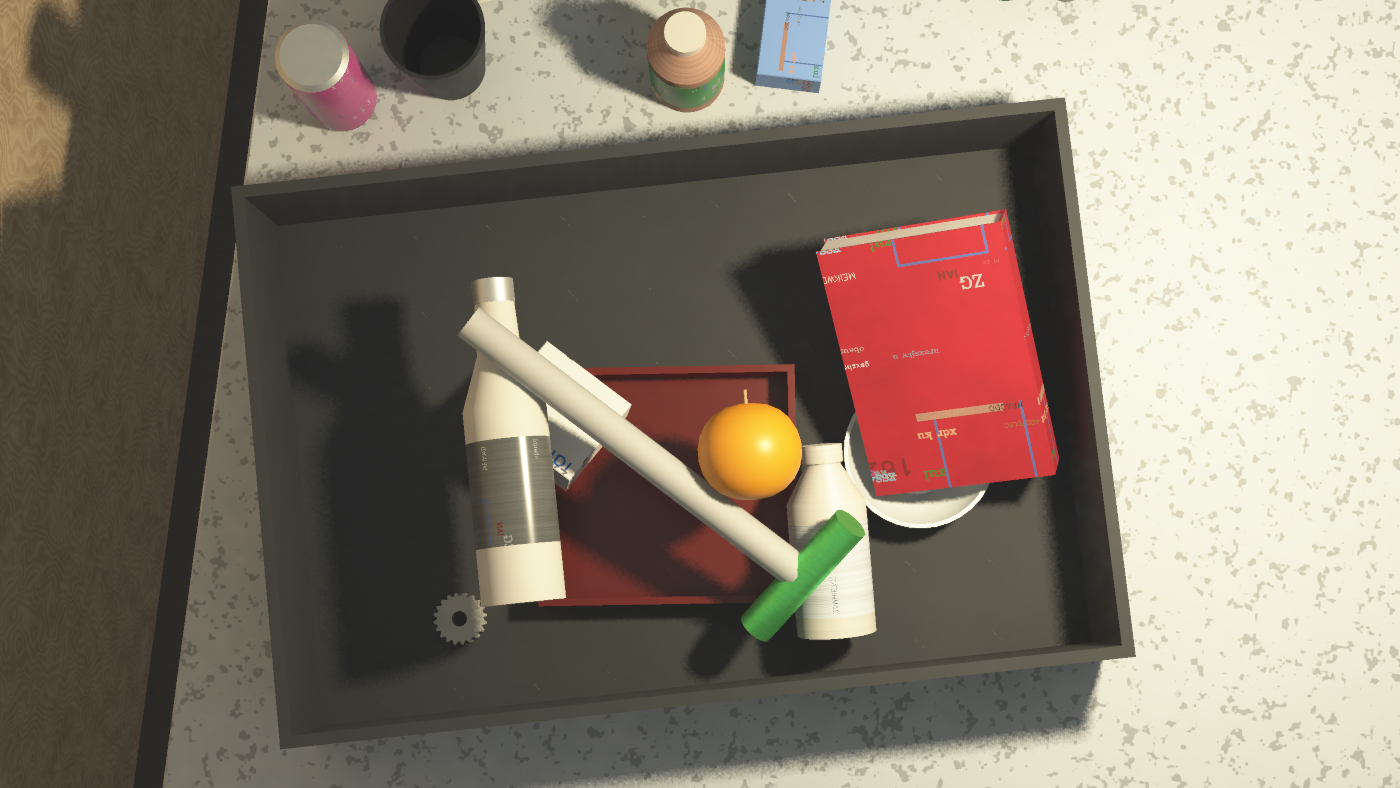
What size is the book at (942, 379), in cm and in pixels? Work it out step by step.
Physical span ≈ 19.9 cm
Edges: (910, 225), (965, 485)
Apparent span = √((965 - 910)² + (485 - 225)²) = 266 px
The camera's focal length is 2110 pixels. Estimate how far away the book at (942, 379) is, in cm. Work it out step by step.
Distance from the camera = focal length × physical span / apparent span = 2110 × 19.9 / 266 = 157.9 cm
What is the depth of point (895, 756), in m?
1.58
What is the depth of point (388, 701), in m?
1.59
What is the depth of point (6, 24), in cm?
164.0
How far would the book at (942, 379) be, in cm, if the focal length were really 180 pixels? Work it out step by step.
Distance from the camera = focal length × physical span / apparent span = 180 × 19.9 / 266 = 13.5 cm
